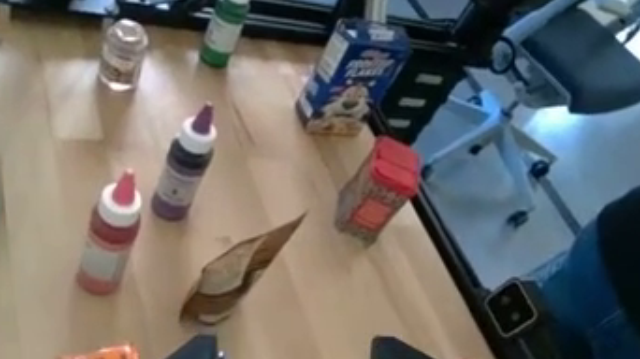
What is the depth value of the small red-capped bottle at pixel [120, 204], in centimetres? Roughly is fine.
40 cm
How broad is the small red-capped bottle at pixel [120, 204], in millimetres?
32 mm
